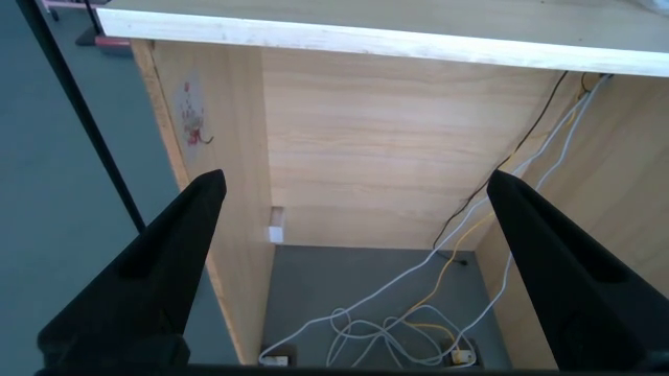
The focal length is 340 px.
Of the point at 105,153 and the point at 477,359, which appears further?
the point at 477,359

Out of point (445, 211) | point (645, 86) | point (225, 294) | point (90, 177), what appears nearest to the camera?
point (225, 294)

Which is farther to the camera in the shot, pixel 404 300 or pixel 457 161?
pixel 404 300

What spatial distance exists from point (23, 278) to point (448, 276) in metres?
1.326

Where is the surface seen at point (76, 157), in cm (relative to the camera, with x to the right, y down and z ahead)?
(-100.9, -17.4, 138.2)

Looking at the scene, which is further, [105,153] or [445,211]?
[445,211]

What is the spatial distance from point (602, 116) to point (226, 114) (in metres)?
0.773

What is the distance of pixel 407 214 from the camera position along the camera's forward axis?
3.670 feet

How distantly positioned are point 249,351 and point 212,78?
0.634m

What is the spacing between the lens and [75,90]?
63.2cm

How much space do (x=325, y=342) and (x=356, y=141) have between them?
57.8cm

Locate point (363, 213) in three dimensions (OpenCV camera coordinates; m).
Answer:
(0.089, 0.041, 1.108)

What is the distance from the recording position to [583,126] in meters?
0.803

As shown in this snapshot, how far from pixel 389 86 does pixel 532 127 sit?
38.6 centimetres

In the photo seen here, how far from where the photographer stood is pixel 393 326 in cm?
107.4

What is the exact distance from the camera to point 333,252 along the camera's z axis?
1.212 metres

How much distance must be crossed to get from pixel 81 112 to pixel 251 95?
1.042 feet

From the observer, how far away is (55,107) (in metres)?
1.546

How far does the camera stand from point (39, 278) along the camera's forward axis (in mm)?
1082

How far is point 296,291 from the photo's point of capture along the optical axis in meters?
1.110

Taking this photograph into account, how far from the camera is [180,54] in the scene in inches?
12.54

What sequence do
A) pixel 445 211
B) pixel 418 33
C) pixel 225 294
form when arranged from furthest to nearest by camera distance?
pixel 445 211 > pixel 225 294 > pixel 418 33

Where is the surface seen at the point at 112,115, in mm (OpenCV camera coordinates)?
(-1014, -393, 1608)
